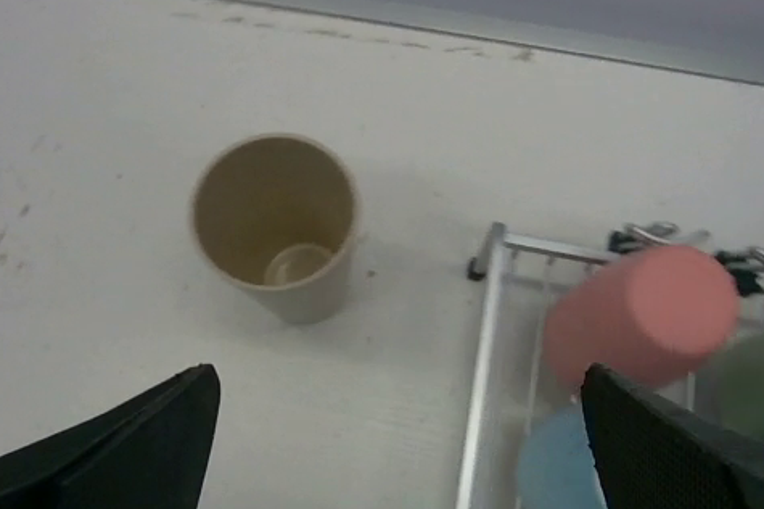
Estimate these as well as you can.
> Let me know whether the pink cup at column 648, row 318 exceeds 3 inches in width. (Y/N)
N
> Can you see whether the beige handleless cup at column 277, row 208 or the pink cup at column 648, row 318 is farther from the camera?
The beige handleless cup
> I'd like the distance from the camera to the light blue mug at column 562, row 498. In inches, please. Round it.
12 inches
